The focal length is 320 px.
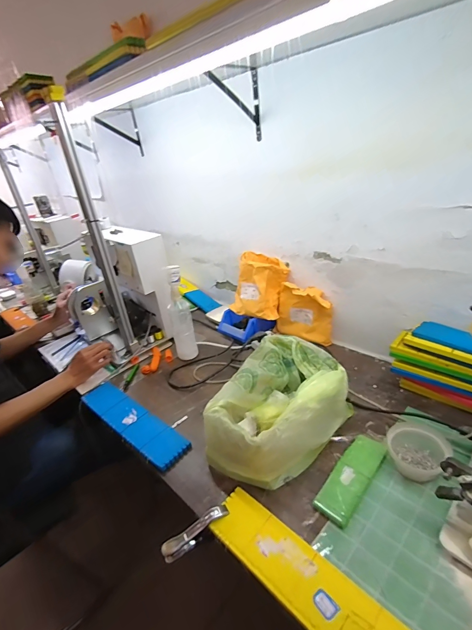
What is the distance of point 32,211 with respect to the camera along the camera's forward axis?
1.649 m

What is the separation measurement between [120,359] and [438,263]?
2.880 ft

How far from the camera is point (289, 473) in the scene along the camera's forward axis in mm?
598

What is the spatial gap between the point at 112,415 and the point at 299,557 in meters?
0.505

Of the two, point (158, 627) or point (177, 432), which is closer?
point (177, 432)

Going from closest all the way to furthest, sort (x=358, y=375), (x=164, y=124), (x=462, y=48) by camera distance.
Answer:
(x=462, y=48)
(x=358, y=375)
(x=164, y=124)

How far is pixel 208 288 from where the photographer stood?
1.303 meters

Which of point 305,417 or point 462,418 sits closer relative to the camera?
point 305,417

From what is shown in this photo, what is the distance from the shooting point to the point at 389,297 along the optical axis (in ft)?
2.525

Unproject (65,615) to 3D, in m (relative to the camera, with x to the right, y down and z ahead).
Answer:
(-0.549, 0.963, 1.026)

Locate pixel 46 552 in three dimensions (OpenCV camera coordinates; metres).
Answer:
(-0.639, 0.801, 1.077)

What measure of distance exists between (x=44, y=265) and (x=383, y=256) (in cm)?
144.0

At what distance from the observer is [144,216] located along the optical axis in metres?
1.355

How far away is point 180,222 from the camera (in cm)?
127.4

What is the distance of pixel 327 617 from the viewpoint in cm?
40.5

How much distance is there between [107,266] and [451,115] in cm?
80.3

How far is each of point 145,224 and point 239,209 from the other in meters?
0.524

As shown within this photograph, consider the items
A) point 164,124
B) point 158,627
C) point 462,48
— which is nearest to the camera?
point 462,48

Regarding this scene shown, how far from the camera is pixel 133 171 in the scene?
1.275m

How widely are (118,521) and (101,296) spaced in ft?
2.902

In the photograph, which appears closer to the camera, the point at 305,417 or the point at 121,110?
the point at 305,417

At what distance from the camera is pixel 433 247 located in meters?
0.674

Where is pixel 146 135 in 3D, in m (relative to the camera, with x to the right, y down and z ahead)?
(-0.333, -0.669, 1.187)
